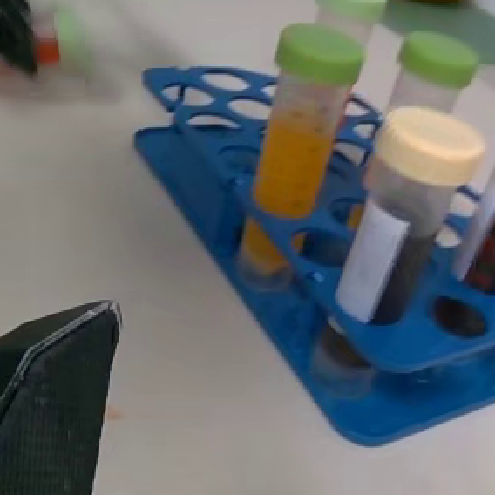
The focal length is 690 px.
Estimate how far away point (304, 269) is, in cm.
28.3
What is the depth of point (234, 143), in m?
0.344
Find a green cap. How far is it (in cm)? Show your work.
Pixel: (318, 54)
Edges: (279, 40), (360, 67)
Span in the image = √((360 - 279)² + (67 - 40)²) = 85 px
True span ≈ 3.3 cm
Depth = focal length × true span / span in the image = 690 × 3.3 / 85 = 26.8 cm
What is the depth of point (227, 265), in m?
0.330
